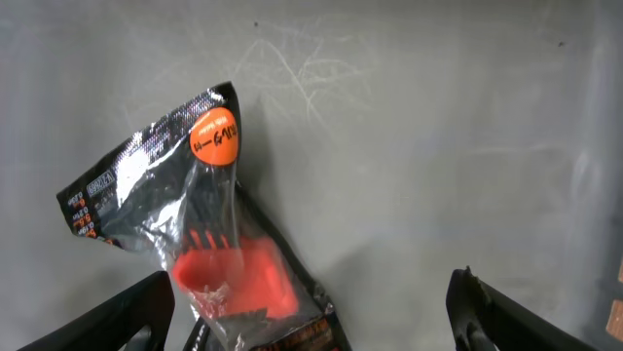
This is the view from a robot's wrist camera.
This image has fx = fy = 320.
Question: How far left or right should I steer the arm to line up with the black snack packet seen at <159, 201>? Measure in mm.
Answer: Roughly 50mm left.

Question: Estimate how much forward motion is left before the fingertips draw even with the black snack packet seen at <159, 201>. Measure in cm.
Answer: 1.9cm from the fingertips.

